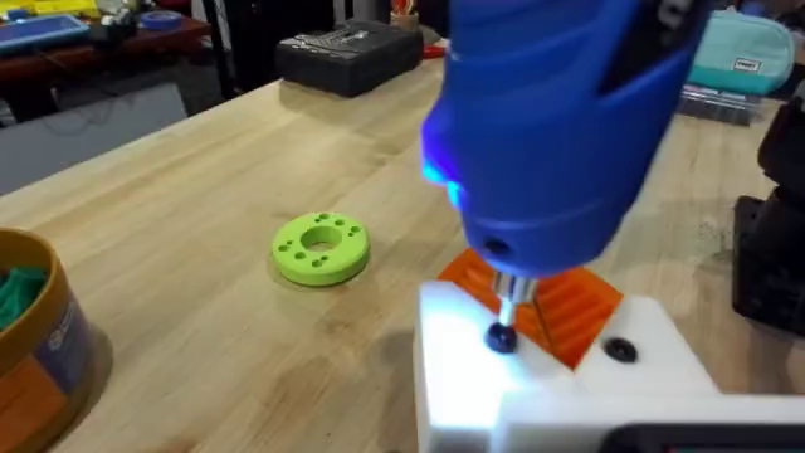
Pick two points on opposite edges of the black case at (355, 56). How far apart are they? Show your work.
Physical size ≈ 26.2 cm
Endpoints: (283, 79), (422, 36)
Size in the image = √((422 - 283)² + (79 - 36)²) = 145 px
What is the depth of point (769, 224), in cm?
40.4
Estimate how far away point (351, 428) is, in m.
0.30
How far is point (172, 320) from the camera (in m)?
0.37
